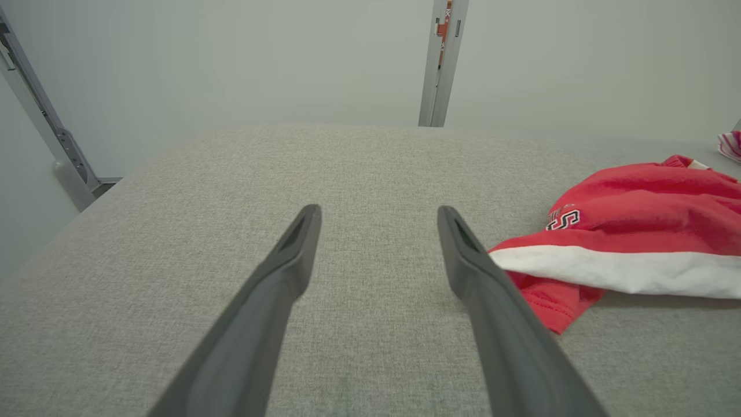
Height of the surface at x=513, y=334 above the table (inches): 4.8
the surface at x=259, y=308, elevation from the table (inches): 4.6
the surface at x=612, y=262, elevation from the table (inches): 1.3
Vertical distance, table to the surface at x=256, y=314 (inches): 4.6
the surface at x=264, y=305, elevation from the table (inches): 4.6
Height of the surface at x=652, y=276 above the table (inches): 1.1
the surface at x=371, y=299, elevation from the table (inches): 0.0
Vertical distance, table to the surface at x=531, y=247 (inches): 1.7
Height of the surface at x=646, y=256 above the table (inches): 1.3
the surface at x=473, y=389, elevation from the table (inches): 0.0
